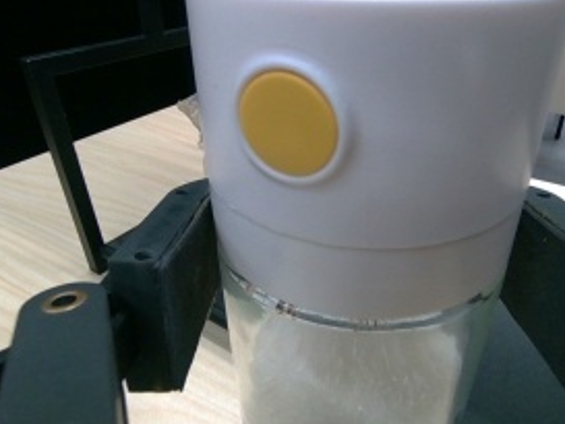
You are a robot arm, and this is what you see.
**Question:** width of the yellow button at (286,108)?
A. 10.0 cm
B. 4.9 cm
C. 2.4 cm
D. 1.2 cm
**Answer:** D. 1.2 cm

